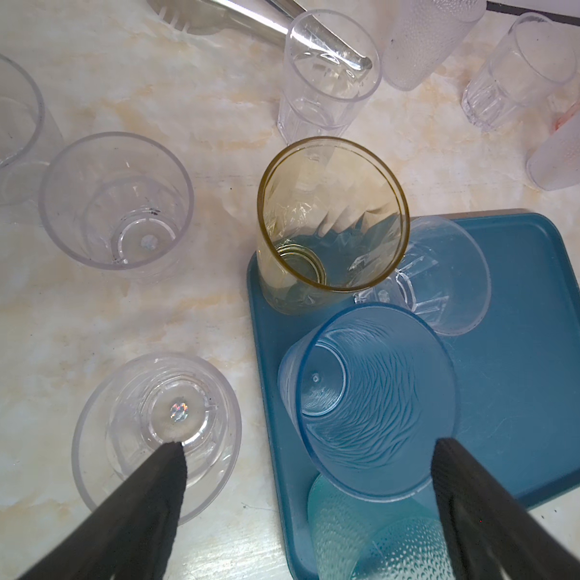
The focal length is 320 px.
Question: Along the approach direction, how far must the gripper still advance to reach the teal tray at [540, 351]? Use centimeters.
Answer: 21.8 cm along the approach axis.

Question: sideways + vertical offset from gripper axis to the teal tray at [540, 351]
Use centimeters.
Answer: It's 25.6 cm right and 13.7 cm down in the gripper's frame.

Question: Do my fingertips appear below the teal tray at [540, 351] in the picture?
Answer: Yes.

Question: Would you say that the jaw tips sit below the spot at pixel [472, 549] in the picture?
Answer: No.

